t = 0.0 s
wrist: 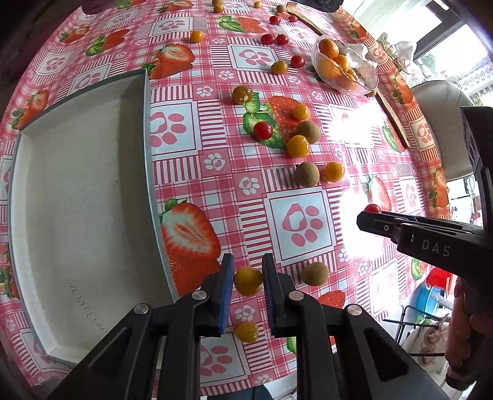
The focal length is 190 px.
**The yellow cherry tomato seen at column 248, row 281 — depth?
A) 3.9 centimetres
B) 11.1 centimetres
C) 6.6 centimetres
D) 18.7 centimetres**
B

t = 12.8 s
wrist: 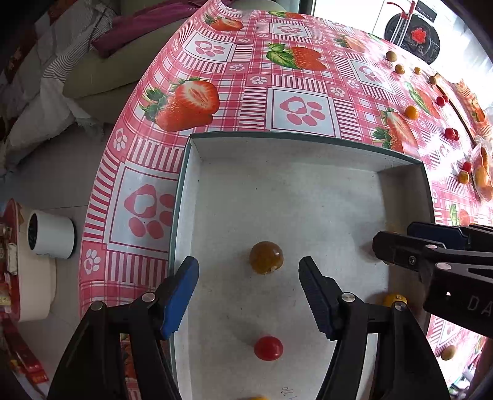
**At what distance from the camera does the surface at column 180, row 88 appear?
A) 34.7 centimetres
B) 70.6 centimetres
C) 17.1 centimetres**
C

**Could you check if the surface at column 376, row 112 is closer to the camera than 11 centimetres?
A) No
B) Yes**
A

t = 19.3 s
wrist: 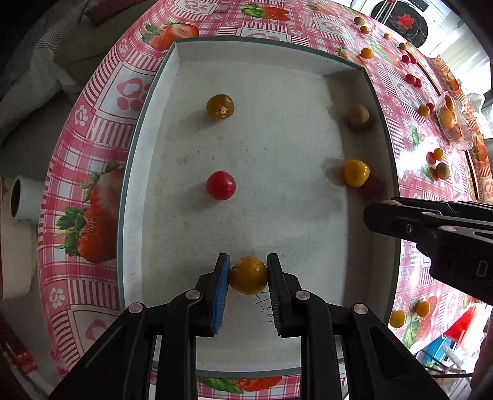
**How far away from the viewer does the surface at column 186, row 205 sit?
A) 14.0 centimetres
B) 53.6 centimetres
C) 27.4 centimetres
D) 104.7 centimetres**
A

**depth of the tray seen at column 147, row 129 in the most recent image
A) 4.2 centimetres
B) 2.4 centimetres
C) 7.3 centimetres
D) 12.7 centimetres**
D

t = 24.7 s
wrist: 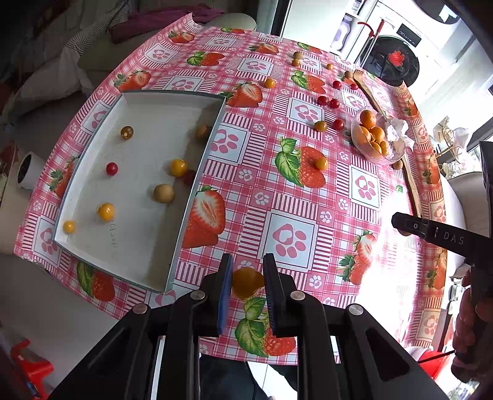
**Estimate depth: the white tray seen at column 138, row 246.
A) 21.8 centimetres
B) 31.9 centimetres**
A

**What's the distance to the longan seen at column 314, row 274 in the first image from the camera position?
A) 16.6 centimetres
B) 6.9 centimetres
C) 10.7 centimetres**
A

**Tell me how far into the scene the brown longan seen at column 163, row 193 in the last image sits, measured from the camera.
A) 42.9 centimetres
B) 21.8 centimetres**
B

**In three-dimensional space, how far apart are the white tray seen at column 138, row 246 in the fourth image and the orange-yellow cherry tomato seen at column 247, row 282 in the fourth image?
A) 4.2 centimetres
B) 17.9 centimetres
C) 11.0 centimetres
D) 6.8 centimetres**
B

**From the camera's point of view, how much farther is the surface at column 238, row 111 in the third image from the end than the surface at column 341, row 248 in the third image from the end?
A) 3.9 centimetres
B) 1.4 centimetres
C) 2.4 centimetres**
A

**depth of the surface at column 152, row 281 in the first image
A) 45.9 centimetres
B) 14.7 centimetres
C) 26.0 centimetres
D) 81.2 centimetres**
B

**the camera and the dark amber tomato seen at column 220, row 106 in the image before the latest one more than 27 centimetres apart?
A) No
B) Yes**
A

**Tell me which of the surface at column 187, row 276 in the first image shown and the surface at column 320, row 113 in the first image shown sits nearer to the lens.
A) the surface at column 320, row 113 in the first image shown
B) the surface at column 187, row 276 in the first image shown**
B

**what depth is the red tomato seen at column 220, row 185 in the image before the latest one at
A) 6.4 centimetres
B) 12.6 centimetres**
B

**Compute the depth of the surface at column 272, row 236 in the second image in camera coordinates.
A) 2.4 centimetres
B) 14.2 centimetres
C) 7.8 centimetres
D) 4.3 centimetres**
B

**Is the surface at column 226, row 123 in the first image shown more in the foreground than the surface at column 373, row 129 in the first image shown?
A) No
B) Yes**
B

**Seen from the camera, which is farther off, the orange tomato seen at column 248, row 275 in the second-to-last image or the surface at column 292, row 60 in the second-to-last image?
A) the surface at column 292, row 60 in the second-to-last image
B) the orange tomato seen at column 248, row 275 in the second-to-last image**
A

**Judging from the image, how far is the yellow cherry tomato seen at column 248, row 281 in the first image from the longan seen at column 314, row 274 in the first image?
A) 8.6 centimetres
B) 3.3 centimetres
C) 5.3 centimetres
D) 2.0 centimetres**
A

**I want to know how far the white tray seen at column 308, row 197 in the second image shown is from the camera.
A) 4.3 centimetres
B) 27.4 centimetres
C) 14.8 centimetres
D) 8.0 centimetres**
C

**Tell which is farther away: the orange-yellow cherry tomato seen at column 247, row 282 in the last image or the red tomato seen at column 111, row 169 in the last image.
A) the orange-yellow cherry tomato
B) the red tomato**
B

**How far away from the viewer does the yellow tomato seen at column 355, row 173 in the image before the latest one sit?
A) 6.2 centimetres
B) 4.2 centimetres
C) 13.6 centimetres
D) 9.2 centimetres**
C

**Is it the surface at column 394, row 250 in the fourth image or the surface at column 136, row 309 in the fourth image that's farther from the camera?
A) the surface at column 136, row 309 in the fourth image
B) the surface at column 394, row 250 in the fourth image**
B

